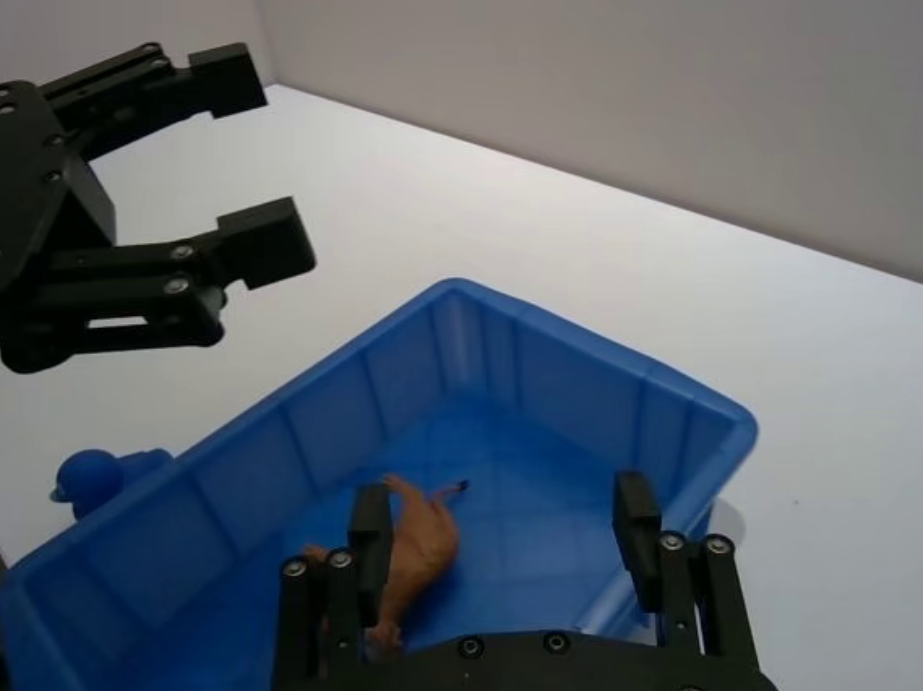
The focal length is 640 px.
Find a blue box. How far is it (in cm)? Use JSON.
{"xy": [138, 618], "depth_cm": 26.9}
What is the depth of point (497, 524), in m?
0.307
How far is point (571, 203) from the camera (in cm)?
54.6
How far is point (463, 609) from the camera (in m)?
0.277
